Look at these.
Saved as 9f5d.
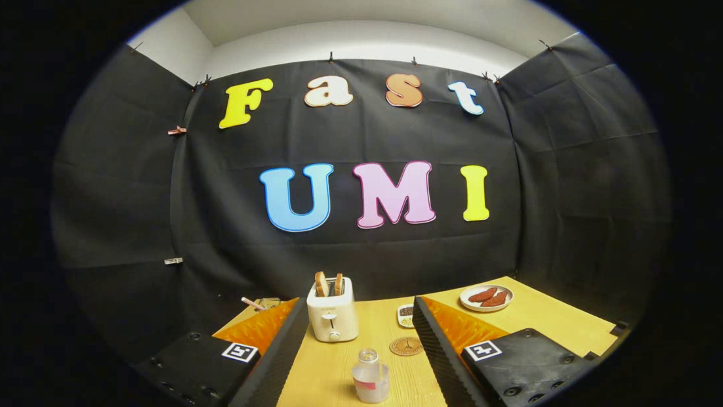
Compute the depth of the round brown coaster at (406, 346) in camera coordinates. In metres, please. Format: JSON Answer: {"value_m": 0.402}
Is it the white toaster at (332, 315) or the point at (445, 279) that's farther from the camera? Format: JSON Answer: {"value": "point at (445, 279)"}
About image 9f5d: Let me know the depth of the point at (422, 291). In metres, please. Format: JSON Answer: {"value_m": 0.854}
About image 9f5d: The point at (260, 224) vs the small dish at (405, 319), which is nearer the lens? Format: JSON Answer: {"value": "small dish at (405, 319)"}
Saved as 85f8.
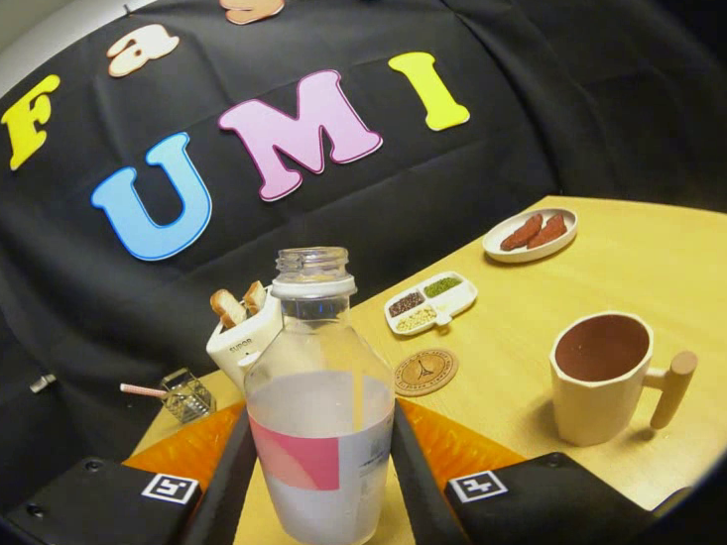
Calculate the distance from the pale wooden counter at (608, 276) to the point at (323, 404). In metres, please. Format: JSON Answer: {"value_m": 0.462}
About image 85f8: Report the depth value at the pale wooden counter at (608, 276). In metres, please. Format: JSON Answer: {"value_m": 0.375}
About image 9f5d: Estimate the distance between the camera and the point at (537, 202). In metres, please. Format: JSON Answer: {"value_m": 0.902}
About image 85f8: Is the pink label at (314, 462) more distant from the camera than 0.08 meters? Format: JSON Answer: {"value": true}
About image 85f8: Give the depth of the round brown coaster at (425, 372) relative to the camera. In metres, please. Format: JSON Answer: {"value_m": 0.371}
